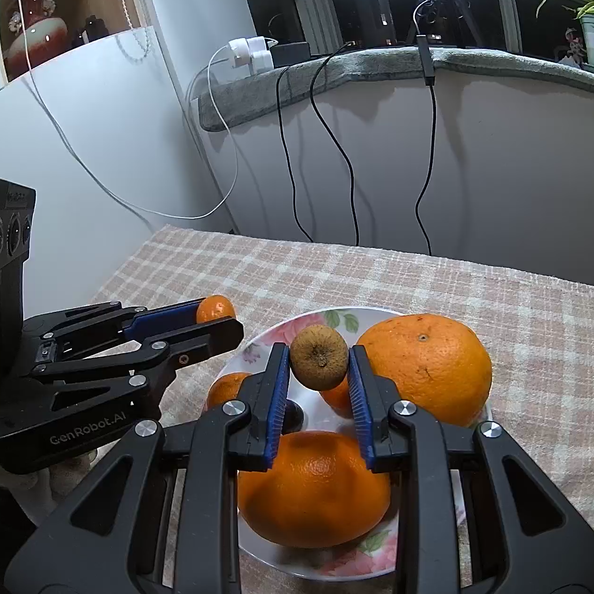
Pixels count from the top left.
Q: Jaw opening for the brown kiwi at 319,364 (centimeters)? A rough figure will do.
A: 2 centimeters
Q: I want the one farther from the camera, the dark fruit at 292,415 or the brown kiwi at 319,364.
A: The dark fruit
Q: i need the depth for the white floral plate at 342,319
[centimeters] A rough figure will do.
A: 21 centimeters
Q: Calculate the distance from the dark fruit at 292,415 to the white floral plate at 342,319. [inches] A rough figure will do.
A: 3 inches
